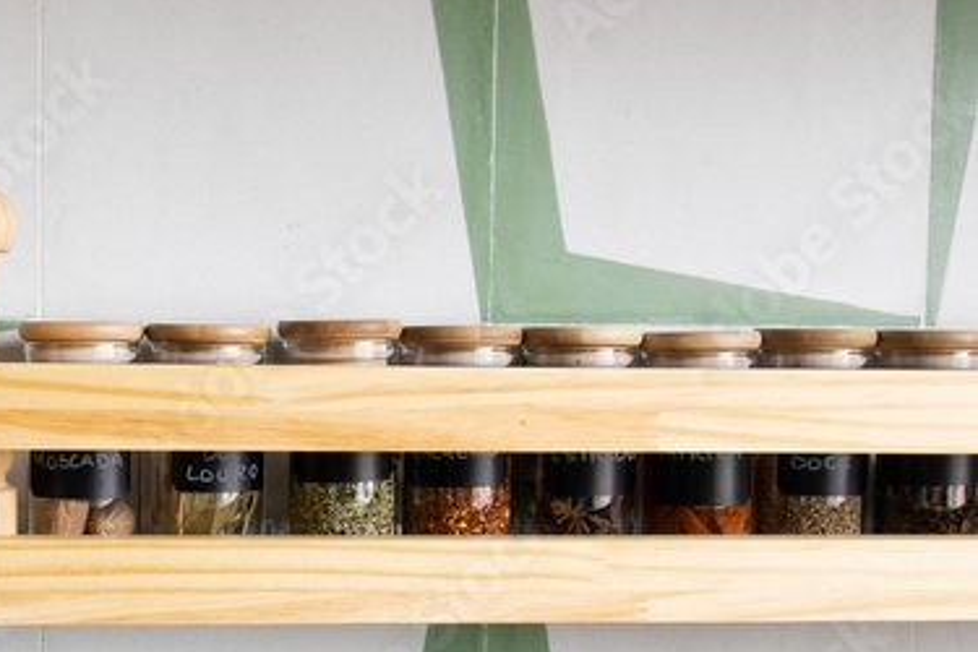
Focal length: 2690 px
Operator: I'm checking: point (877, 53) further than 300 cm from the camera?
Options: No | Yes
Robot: No
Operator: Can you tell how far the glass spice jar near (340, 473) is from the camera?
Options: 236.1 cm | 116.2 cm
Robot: 116.2 cm
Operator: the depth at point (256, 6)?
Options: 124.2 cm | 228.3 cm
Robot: 124.2 cm
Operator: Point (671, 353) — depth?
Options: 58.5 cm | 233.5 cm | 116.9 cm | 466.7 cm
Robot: 116.9 cm
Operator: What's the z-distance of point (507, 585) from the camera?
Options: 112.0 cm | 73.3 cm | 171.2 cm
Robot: 112.0 cm
